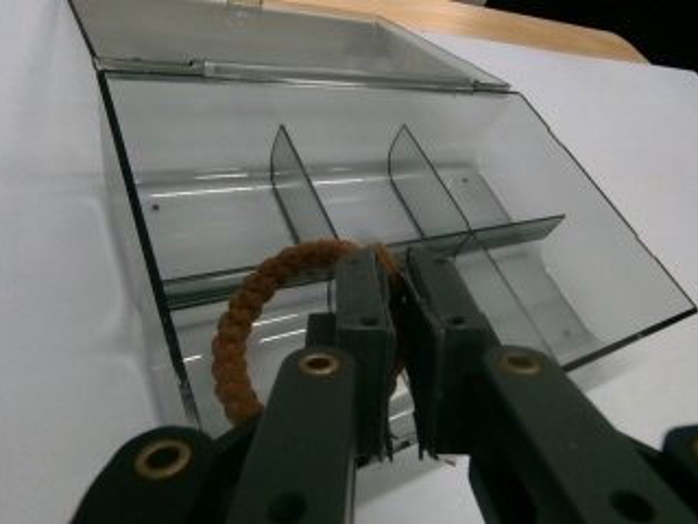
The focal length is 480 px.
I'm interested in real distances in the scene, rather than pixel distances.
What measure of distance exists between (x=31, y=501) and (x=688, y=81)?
630 millimetres

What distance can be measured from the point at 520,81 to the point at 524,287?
0.197 metres

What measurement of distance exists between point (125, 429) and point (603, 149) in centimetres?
33.5

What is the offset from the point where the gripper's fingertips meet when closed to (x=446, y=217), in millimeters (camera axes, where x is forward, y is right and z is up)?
(77, 31, 25)

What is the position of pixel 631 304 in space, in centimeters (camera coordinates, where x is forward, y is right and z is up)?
(19.2, 11.4, -1.7)

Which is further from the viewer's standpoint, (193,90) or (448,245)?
(448,245)

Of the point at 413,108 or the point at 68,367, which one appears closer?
the point at 68,367

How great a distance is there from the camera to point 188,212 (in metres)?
0.167

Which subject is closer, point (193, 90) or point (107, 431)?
point (107, 431)

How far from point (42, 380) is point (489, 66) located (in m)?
0.329

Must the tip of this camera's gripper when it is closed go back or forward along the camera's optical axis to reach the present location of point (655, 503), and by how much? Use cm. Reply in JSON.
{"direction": "back", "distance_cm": 6.7}

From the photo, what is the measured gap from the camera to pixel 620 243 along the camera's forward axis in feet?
0.631

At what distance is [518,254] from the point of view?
221mm

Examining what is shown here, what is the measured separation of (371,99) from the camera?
7.48 inches

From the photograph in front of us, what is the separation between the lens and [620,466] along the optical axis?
52 millimetres

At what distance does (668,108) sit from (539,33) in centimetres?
14.0

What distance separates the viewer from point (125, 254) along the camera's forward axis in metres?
0.151

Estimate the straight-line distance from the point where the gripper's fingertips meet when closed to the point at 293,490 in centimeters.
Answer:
6.8

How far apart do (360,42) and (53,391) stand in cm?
23.0

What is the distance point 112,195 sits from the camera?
0.150 metres

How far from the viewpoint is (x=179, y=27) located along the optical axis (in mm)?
208

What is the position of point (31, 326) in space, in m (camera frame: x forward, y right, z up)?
(0.130, -0.088, -0.018)

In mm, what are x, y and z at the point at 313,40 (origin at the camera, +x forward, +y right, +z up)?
(250, -19, 117)

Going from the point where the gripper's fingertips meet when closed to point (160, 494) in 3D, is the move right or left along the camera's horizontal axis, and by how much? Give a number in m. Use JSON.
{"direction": "left", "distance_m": 0.029}

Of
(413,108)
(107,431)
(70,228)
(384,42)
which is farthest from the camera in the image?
(384,42)

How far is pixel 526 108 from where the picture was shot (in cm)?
22.0

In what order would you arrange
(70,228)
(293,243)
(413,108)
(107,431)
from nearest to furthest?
(107,431) < (70,228) < (293,243) < (413,108)
